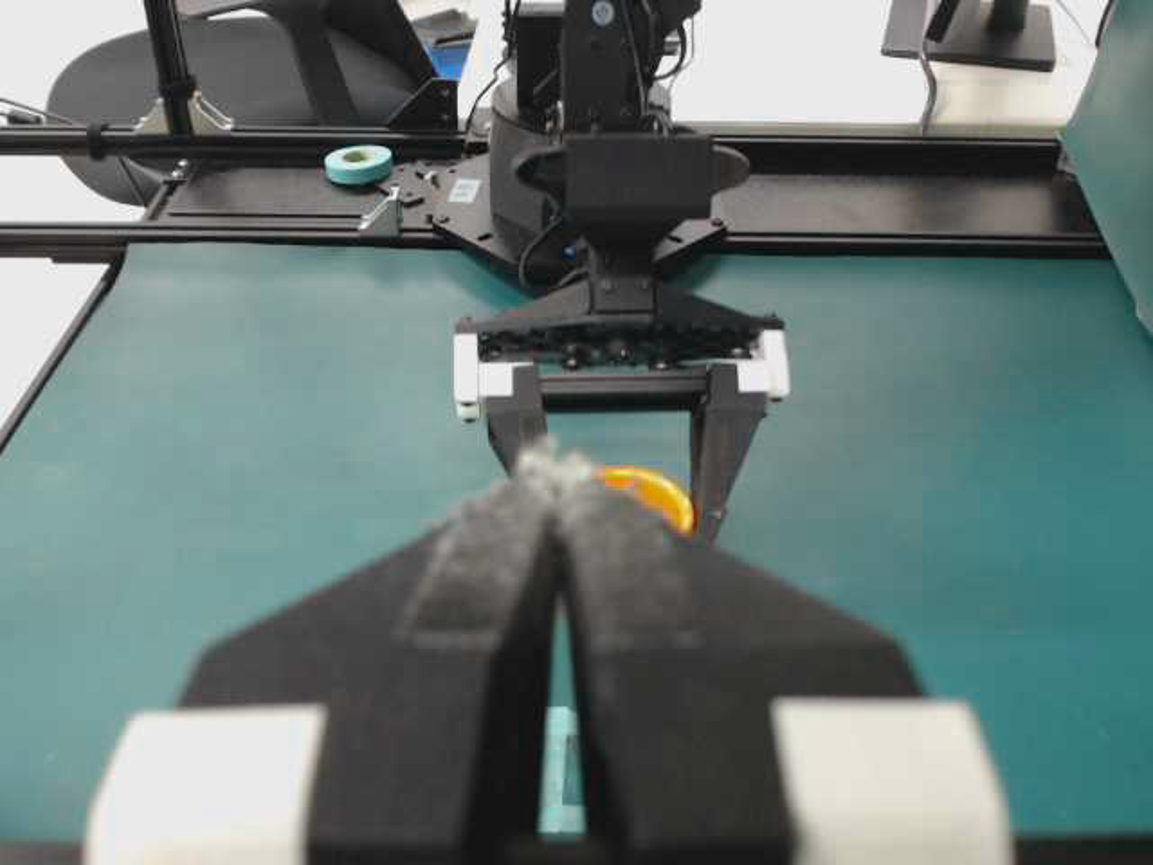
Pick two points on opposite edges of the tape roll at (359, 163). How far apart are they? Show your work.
Physical size ≈ 5.5 cm
Edges: (325, 170), (393, 163)
Size in the image = √((393 - 325)² + (170 - 163)²) = 68 px
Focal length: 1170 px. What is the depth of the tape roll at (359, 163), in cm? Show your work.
Depth = focal length · physical size / size in the image = 1170 · 5.5 / 68 = 94.6 cm
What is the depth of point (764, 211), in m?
0.91
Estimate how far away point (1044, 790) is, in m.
0.46
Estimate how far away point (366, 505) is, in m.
0.60
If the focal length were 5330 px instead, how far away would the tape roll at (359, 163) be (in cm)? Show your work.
Depth = focal length · physical size / size in the image = 5330 · 5.5 / 68 = 431.1 cm
